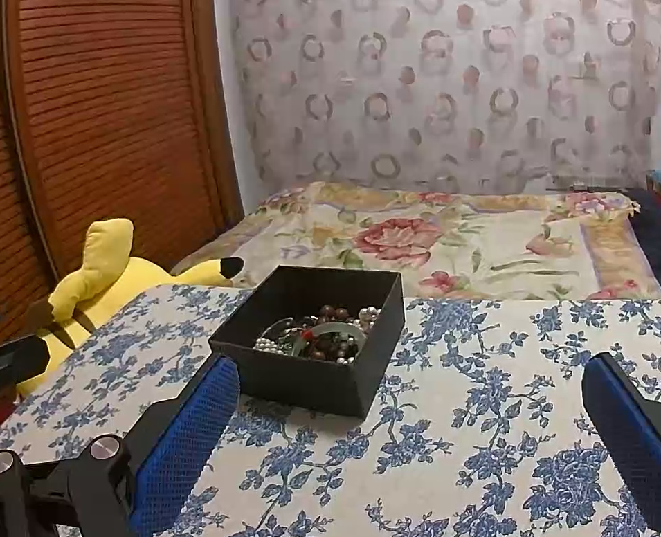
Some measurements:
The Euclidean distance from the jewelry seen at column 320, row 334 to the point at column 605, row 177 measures 82.1 inches.
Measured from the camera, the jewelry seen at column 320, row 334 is 14.3 inches away.
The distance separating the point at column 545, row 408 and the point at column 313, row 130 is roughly 86.3 inches.
